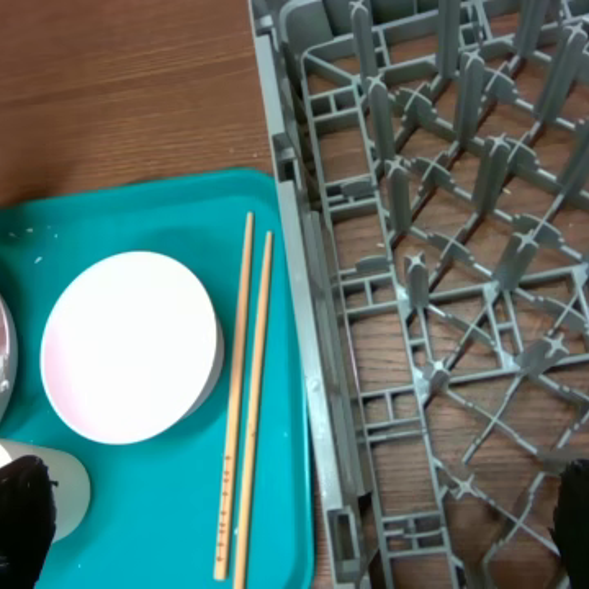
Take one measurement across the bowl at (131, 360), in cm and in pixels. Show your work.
Real span ≈ 11.8 cm
Opposite edges: (42, 376), (216, 318)
Span in pixels = √((216 − 42)² + (376 − 318)²) = 183 px
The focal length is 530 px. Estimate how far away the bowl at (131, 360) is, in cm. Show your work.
Depth = focal length × real span ÷ span in pixels = 530 × 11.8 ÷ 183 = 34.2 cm
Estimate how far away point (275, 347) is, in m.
0.36
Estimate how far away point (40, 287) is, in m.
0.41
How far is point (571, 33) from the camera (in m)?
0.27
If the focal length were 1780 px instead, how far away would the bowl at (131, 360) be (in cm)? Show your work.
Depth = focal length × real span ÷ span in pixels = 1780 × 11.8 ÷ 183 = 114.8 cm
